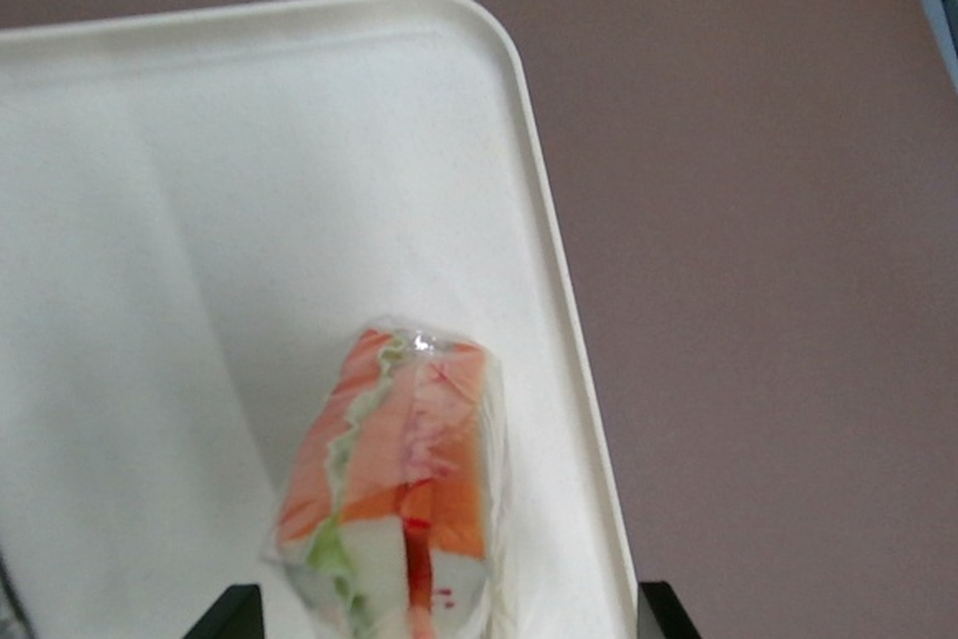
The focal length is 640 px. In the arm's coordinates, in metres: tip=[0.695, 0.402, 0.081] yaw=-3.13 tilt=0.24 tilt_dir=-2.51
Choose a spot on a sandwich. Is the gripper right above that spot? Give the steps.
Sandwich: at (398, 544)
Where the gripper would land: (456, 589)
Error right in the picture ≈ -0.015 m
Error up in the picture ≈ 0.018 m
Picture right, in the arm's axes = (cos(yaw), sin(yaw)) = (cos(-3.13), sin(-3.13)) = (-1.000, -0.012)
Picture up, in the arm's axes = (-sin(yaw), cos(yaw)) = (0.012, -1.000)
Move = error right × picture right + error up × picture up = -0.015 × (-1.000, -0.012) + 0.018 × (0.012, -1.000) = (0.015, -0.018) m
Goal = tip + move = (0.695, 0.402) + (0.015, -0.018) = (0.710, 0.384) m
Length of the move = √(0.015² + (-0.018)²) = 0.023 m
Lined up (within 0.02 m)? 0.023 ≥ 0.02, so no
